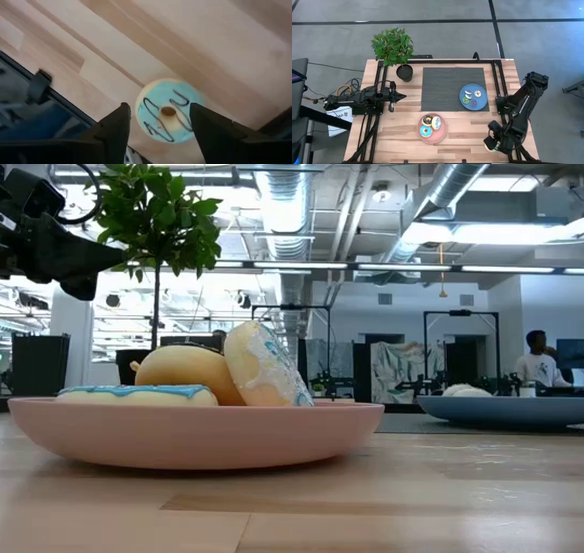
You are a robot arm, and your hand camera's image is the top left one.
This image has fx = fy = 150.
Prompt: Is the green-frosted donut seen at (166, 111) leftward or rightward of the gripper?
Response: Right

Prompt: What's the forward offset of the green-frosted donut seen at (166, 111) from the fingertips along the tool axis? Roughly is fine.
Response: 5 centimeters

